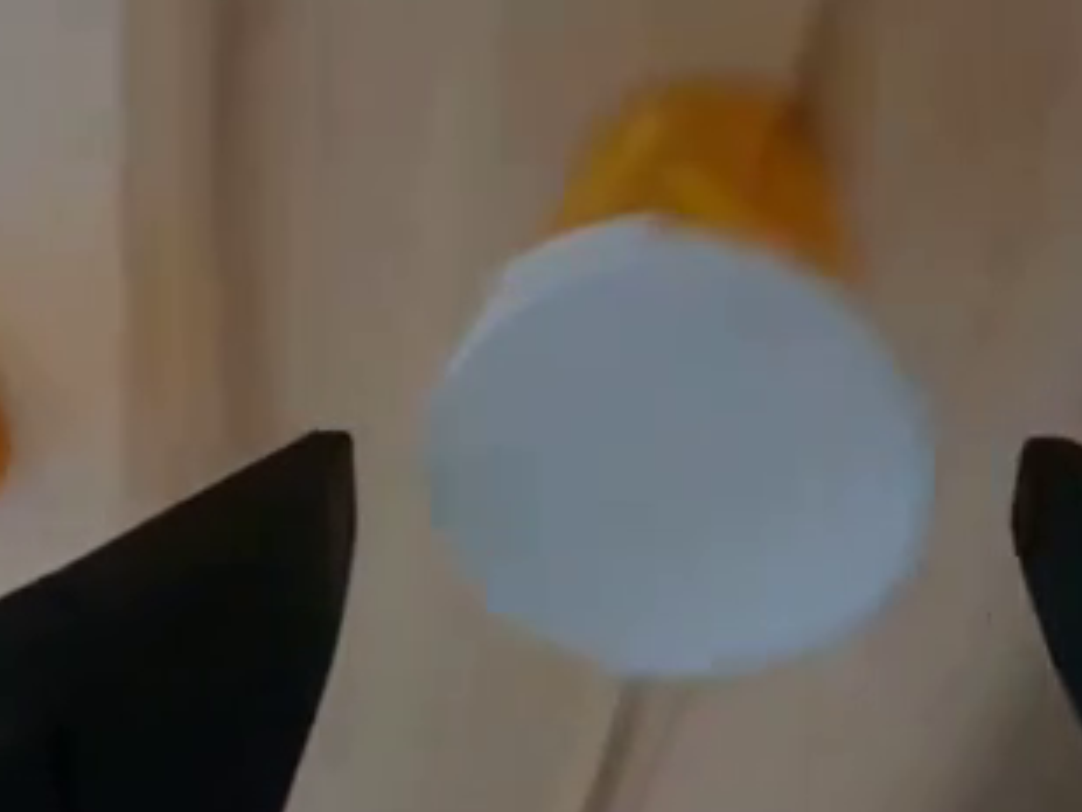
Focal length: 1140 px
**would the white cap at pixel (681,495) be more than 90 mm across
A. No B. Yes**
A

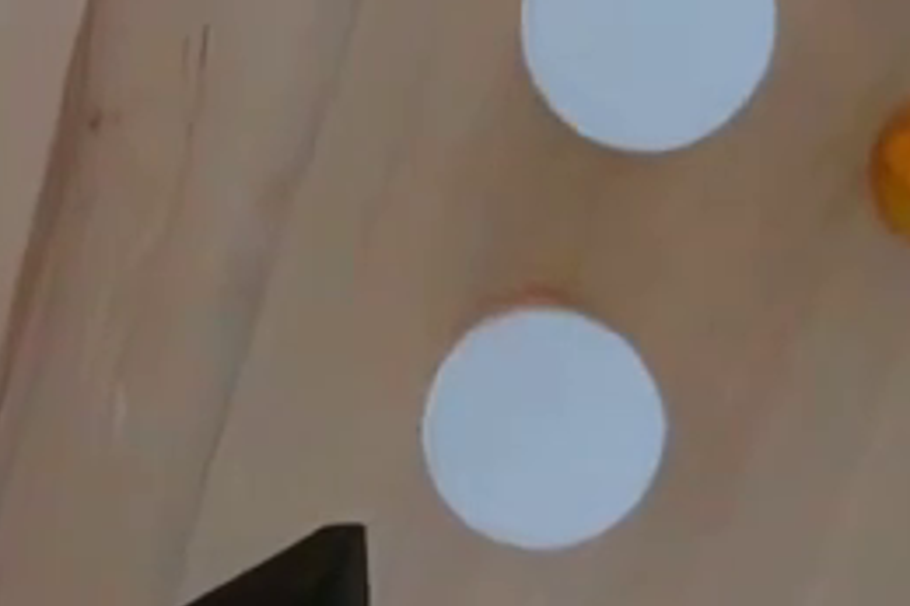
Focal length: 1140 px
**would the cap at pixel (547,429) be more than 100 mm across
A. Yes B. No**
B

